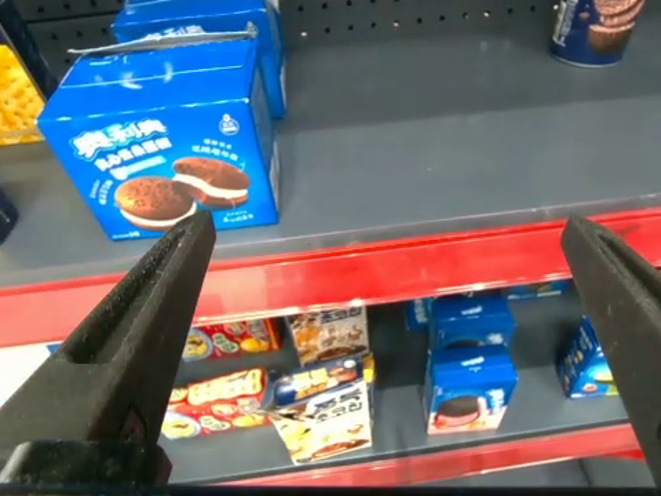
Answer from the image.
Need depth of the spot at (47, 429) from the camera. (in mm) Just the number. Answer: 68
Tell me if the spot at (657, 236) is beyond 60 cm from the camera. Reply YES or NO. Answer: NO.
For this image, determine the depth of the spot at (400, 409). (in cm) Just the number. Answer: 60.9
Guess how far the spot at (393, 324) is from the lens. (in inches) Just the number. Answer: 27.2
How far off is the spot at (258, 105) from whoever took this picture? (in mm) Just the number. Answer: 257
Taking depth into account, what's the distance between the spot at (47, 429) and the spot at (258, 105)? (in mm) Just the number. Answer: 217
